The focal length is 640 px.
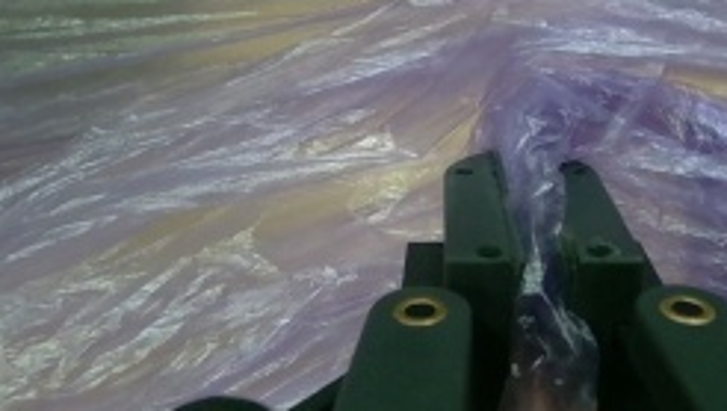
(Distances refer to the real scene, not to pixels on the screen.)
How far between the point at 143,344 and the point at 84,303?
25 mm

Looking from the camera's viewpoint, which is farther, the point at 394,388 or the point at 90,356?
the point at 90,356

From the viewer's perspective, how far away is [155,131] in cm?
20.8

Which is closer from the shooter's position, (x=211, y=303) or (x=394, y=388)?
(x=394, y=388)

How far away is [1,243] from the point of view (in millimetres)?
188

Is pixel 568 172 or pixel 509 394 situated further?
pixel 568 172

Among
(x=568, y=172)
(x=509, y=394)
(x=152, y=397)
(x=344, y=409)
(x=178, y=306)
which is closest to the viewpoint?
(x=344, y=409)

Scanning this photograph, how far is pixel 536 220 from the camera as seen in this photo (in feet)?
0.30

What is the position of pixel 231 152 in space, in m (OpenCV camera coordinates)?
(-0.039, -0.016, 0.201)

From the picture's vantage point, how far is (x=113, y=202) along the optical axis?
0.19 m

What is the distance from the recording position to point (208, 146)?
203mm

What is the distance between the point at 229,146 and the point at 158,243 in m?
0.04

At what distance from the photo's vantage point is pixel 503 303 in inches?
3.04

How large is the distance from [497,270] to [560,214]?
0.02 meters

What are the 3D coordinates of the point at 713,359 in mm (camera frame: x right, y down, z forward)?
(34, 15, 60)

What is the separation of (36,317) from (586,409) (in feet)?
0.47

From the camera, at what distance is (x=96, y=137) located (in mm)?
209

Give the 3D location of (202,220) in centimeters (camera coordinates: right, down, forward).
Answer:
(-4.4, 0.4, 18.8)

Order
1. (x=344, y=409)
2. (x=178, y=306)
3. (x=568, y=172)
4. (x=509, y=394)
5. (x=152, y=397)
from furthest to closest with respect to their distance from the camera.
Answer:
(x=178, y=306)
(x=152, y=397)
(x=568, y=172)
(x=509, y=394)
(x=344, y=409)

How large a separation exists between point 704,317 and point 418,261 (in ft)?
0.12

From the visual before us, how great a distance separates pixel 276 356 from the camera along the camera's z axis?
0.15 meters

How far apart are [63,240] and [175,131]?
0.145ft

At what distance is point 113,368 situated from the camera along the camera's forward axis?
6.15 inches
